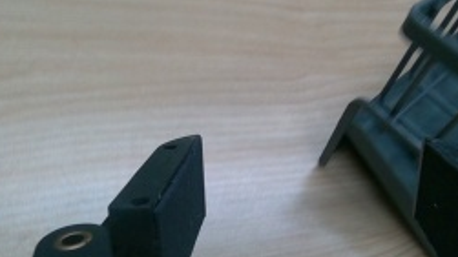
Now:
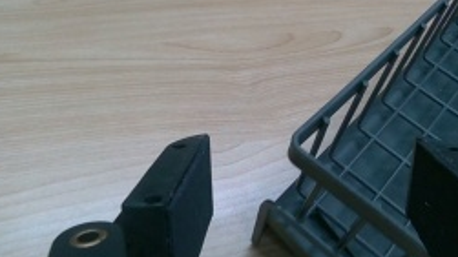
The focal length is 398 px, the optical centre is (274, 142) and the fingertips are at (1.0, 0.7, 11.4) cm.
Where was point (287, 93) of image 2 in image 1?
[350, 37]
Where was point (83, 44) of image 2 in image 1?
out of view
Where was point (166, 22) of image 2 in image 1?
out of view
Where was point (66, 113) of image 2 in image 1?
[137, 28]
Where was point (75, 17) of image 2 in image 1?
out of view
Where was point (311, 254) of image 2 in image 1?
[392, 165]
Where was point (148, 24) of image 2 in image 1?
out of view
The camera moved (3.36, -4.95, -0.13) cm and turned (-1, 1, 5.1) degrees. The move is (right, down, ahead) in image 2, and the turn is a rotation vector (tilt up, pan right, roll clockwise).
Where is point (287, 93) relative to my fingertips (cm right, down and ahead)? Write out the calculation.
In image 1: (350, 37)
Lens distortion: small
With the camera's turn undone = (350, 37) rotated by (1, -1, -5.1) degrees = (333, 24)
Disparity in y = 24 - 93 = -69 px
Pixels from centre = 24 - 142 = -118 px
Depth = (focal length * move down - pixels from centre * move ahead) / disparity = (398 * (-4.95) - (-118) * (-0.13)) / (-69) = (-1970.1 - 15.34) / (-69) = -1985.44 / (-69) = 28.8 cm
Right of the camera = (x - centre x) * depth / focal length = (287 - 274) * 28.8 / 398 = 0.9 cm
Down from the camera = (y - centre y) * depth / focal length = (93 - 142) * 28.8 / 398 = -3.5 cm
From the fingertips = (right, down, depth) - fingertips = (0.9, -3.5, 28.8) - (1.0, 0.7, 11.4) = (-0.1, -4.2, 17.4) cm
Between the fingers? no
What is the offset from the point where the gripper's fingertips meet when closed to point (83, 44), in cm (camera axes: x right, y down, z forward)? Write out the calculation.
In image 1: out of view, so can't triangulate
Depth ~ 27.8 cm
Right of the camera ~ -13.5 cm
Down from the camera ~ -6.9 cm
From the fingertips = (right, down, depth) - fingertips = (-13.5, -6.9, 27.8) - (1.0, 0.7, 11.4) = (-14.5, -7.6, 16.4) cm
Between the fingers? no
